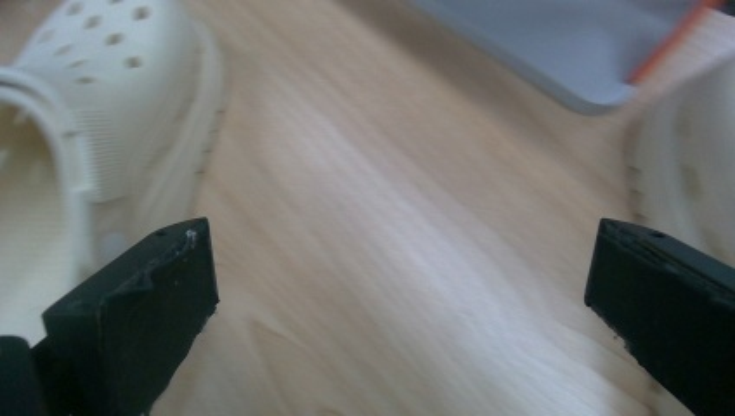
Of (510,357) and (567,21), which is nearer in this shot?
(510,357)

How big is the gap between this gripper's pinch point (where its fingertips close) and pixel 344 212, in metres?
0.12

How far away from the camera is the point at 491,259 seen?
213 mm

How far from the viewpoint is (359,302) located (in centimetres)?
20.6

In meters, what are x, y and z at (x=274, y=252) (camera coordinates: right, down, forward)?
(-0.053, 0.026, 0.219)

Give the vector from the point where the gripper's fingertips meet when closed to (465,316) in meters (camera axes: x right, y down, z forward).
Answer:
(0.044, 0.052, 0.089)

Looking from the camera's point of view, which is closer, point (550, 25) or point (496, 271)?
point (496, 271)

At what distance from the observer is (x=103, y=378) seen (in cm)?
5.5

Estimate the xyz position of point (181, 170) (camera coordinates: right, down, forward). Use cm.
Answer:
(-10.7, -2.1, 21.7)

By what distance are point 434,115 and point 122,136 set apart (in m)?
0.18

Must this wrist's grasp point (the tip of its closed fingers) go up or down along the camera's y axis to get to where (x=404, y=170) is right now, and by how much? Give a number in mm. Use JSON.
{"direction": "up", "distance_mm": 30}

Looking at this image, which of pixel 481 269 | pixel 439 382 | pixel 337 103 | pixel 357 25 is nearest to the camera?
pixel 439 382

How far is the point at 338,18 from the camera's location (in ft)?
0.94

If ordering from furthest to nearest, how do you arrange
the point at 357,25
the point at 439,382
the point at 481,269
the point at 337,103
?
the point at 357,25, the point at 337,103, the point at 481,269, the point at 439,382

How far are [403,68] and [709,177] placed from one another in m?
0.18

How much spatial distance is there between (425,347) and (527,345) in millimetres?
53

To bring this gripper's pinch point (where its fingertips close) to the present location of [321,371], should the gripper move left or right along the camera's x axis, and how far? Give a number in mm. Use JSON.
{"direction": "left", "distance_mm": 32}

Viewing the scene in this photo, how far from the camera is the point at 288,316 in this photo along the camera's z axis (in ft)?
0.67

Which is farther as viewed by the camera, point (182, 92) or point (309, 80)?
point (309, 80)

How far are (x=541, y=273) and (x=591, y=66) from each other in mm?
148

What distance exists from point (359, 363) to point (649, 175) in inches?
7.69

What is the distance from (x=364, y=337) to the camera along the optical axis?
0.654 ft

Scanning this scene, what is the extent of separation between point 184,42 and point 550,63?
0.23m

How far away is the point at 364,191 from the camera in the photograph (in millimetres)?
231

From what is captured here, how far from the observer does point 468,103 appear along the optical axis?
254 millimetres

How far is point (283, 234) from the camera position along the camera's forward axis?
222mm

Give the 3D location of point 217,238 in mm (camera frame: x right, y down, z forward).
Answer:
(-88, 18, 223)
